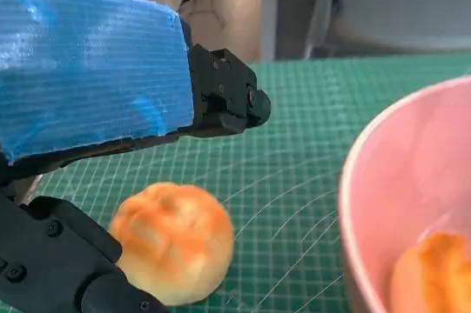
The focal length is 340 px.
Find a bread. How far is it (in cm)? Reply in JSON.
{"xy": [438, 302], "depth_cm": 14.4}
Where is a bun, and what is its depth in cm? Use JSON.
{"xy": [173, 240], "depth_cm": 17.8}
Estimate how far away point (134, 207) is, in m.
0.200
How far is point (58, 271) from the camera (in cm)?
8.1
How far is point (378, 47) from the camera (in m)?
0.888
